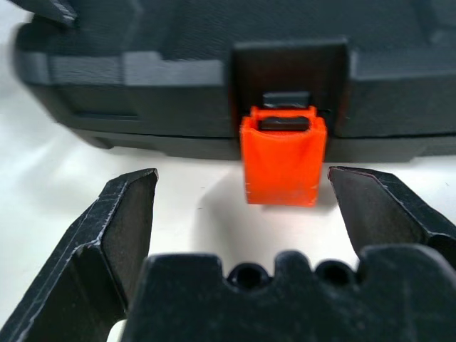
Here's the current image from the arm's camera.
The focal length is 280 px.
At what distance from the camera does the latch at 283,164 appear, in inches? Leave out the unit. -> 4.0
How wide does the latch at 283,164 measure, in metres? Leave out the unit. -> 0.029
